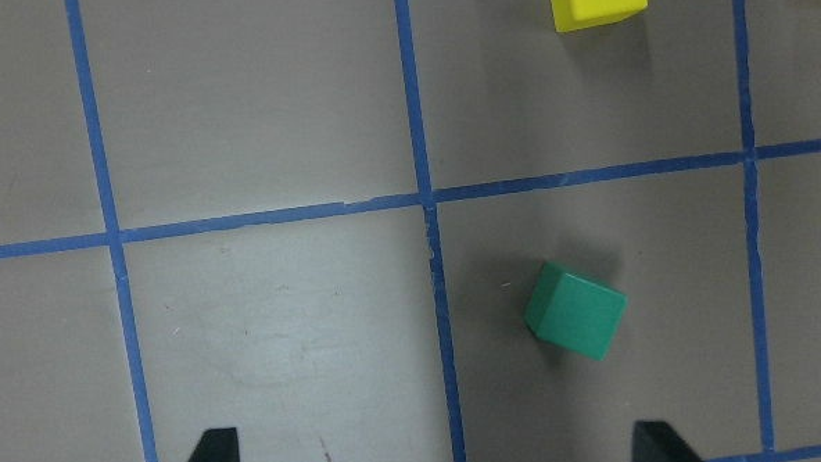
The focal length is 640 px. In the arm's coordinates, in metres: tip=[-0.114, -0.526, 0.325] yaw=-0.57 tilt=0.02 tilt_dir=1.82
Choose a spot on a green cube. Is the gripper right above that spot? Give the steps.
Green cube: at (573, 312)
Spot straight below the gripper: (403, 242)
Gap right in the image ≈ 0.118 m
Gap up in the image ≈ -0.045 m
Image right, in the arm's axes = (cos(yaw), sin(yaw)) = (cos(-0.57), sin(-0.57)) = (0.842, -0.540)
Image up, in the arm's axes = (-sin(yaw), cos(yaw)) = (0.540, 0.842)
Move = gap right · image right + gap up · image up = 0.118 · (0.842, -0.540) + (-0.045) · (0.540, 0.842) = (0.075, -0.102) m
Goal = tip + move = (-0.114, -0.526) + (0.075, -0.102) = (-0.039, -0.628) m
Distance to move = √(0.075² + (-0.102)²) = 0.127 m
Lined up (within 0.02 m)? 0.127 ≥ 0.02, so no
